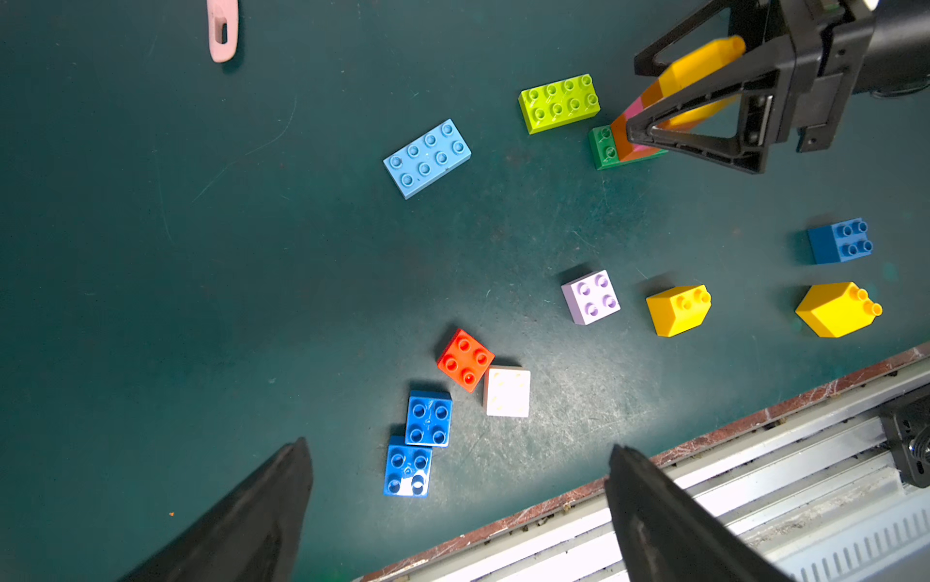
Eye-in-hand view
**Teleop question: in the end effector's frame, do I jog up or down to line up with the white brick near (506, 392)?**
Down.

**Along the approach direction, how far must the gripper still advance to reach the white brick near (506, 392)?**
Approximately 11.7 cm.

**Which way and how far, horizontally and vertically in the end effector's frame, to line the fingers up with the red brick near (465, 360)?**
Right: 0.4 cm, then down: 6.6 cm.

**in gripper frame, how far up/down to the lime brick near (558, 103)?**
Up: 9.1 cm.

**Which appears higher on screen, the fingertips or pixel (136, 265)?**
Pixel (136, 265).

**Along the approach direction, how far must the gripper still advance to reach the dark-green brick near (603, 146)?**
Approximately 22.2 cm.

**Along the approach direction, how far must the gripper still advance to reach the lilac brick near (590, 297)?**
Approximately 15.6 cm.

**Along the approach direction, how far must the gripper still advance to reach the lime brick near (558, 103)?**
Approximately 23.2 cm.

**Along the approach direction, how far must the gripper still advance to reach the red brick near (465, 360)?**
Approximately 12.5 cm.

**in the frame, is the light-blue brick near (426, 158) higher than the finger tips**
Yes.

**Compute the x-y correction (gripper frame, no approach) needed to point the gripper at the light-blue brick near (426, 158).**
Left: 2.6 cm, then up: 5.5 cm.

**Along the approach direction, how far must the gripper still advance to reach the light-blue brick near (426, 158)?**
Approximately 20.6 cm.

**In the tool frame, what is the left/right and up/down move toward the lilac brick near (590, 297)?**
Right: 10.0 cm, then down: 3.4 cm.

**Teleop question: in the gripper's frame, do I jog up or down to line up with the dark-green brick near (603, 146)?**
Up.

